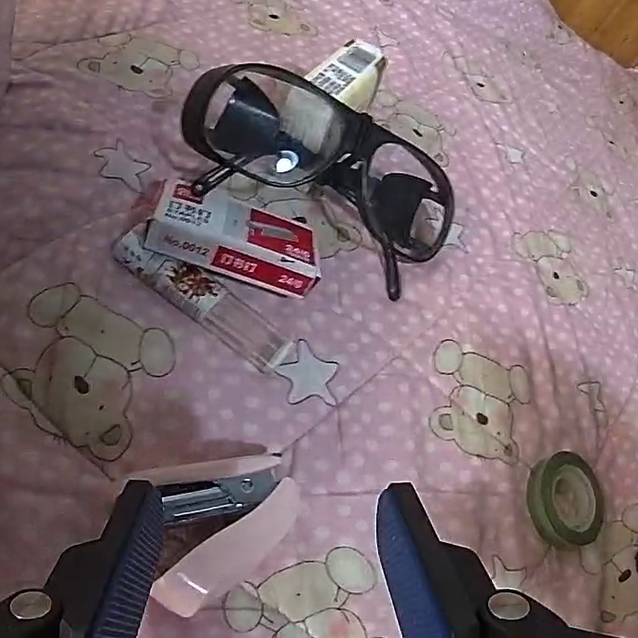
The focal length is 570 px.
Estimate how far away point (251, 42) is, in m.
0.325
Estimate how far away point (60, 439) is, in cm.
18.2
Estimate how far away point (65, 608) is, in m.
0.075
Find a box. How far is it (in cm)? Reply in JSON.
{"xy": [245, 243], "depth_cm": 22.0}
